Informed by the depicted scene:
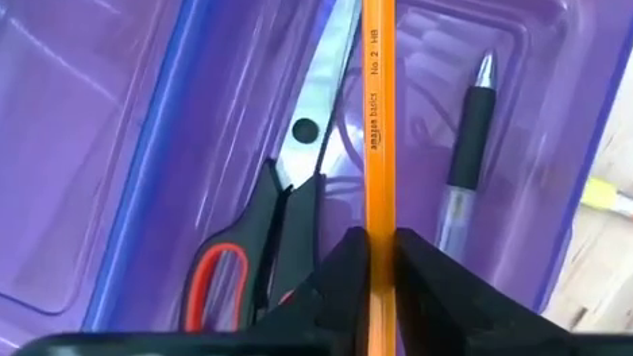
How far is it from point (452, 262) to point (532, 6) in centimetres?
11.6

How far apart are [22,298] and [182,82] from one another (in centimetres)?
12.7

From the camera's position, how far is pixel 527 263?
0.151m

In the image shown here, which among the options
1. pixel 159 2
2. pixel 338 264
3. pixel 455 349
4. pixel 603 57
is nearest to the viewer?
pixel 455 349

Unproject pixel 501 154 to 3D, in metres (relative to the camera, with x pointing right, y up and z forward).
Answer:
(0.069, 0.009, 0.158)

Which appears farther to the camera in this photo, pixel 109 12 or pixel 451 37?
pixel 109 12

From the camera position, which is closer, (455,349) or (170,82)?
(455,349)

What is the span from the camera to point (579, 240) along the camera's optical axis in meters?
0.154

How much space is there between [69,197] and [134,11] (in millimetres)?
86

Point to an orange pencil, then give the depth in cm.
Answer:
(378, 88), 9.1 cm

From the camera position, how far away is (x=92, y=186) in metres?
0.196

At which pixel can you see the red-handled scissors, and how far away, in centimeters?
[296, 163], 17.1 centimeters

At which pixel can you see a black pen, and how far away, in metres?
(467, 149), 0.155 metres

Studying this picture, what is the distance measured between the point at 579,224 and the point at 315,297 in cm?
12.8

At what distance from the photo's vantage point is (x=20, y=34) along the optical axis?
8.06 inches

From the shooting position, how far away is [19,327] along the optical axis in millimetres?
183

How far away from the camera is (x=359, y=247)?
0.093 meters

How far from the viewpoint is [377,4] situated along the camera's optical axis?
3.51 inches

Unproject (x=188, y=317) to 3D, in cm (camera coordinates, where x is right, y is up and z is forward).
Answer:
(-5.0, -5.5, 17.5)

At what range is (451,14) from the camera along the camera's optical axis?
163 millimetres
